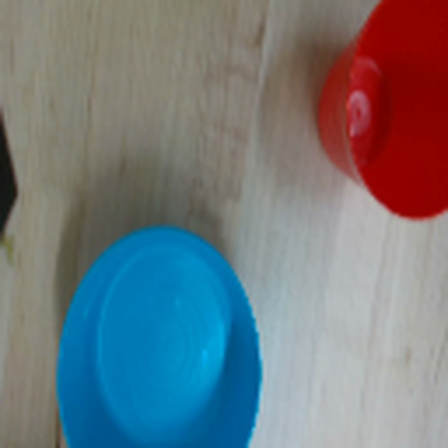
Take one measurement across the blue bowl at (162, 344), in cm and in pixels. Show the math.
Physical size ≈ 12.0 cm
Edge pixels: (61, 337), (257, 337)
Size in the image = 257 − 61 = 196 px
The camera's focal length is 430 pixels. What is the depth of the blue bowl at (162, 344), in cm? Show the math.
Depth = focal length × physical size / size in the image = 430 × 12.0 / 196 = 26.3 cm
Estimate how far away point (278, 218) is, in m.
0.29
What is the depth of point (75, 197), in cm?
28.2
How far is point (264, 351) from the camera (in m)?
0.30
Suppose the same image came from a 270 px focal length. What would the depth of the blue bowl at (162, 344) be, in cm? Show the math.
Depth = focal length × physical size / size in the image = 270 × 12.0 / 196 = 16.5 cm
